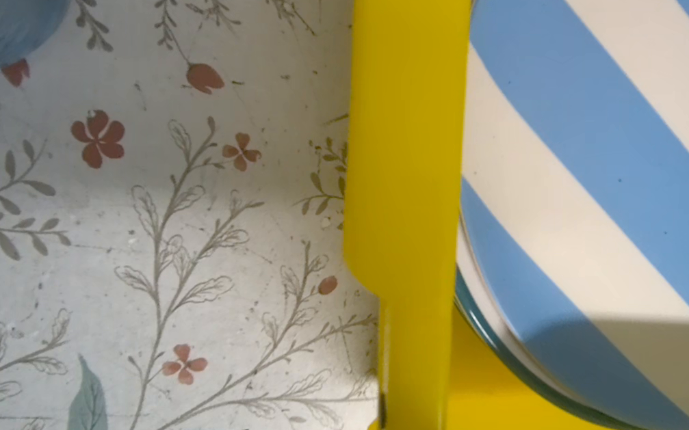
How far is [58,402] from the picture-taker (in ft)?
0.578

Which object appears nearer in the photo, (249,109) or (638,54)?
(638,54)

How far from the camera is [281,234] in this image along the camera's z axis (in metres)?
0.177

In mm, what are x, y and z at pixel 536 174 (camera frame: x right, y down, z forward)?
(60, -12, 137)

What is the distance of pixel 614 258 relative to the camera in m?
0.140

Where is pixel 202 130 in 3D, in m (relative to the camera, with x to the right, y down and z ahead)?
(-0.048, -0.027, 0.172)

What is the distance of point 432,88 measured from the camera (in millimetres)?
78

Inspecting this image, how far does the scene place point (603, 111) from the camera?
0.136 m

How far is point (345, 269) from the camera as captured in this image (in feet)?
0.591

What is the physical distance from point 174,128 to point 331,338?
0.091 metres

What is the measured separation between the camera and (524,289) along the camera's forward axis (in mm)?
139

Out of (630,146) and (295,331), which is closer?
(630,146)

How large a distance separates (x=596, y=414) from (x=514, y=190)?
7.9 cm

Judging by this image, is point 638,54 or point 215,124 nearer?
point 638,54

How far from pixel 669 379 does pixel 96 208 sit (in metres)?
0.205

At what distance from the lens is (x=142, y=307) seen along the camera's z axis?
0.176 meters

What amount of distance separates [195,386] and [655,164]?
177 millimetres
